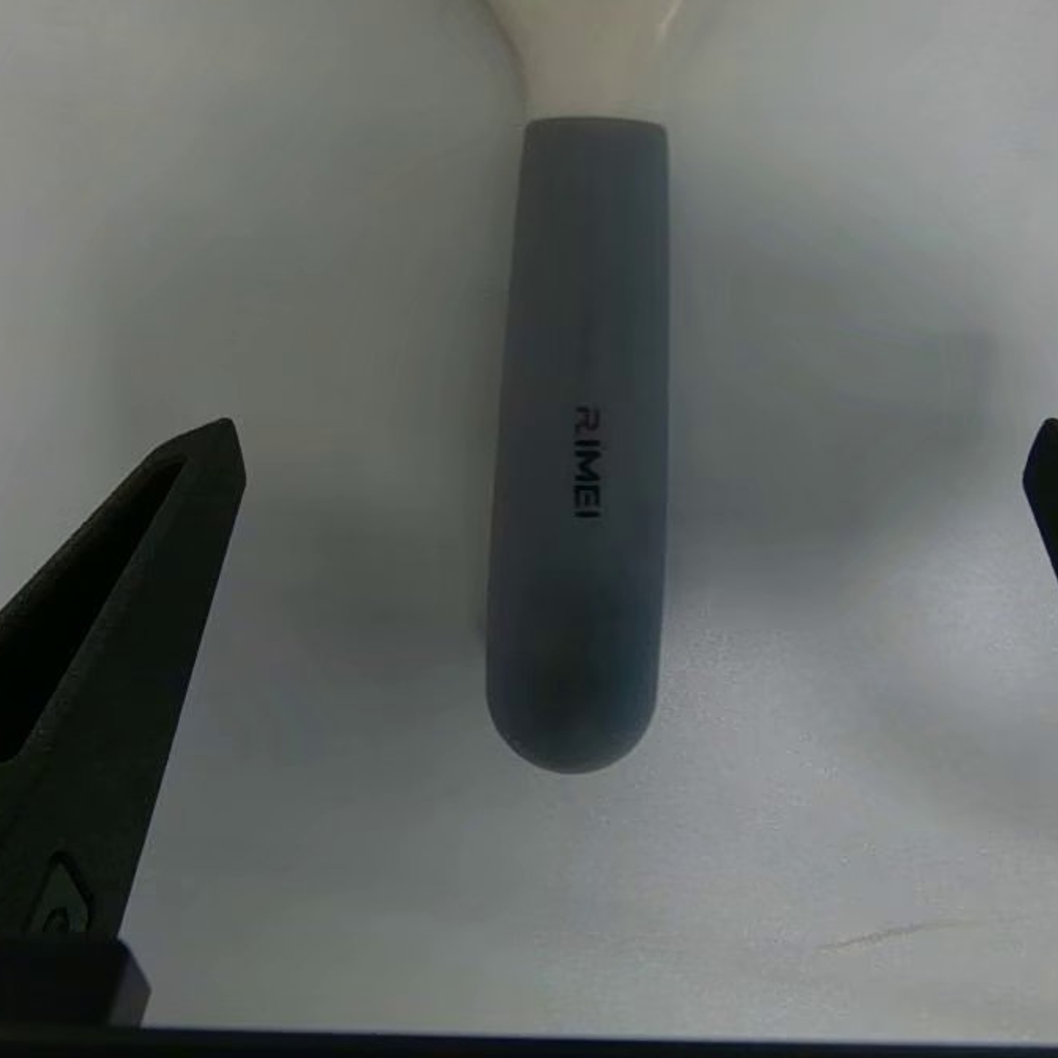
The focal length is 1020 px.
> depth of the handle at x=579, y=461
approx. 11.8 centimetres
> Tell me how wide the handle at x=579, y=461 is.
approx. 2.0 centimetres
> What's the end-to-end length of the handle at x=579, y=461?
approx. 8.0 centimetres
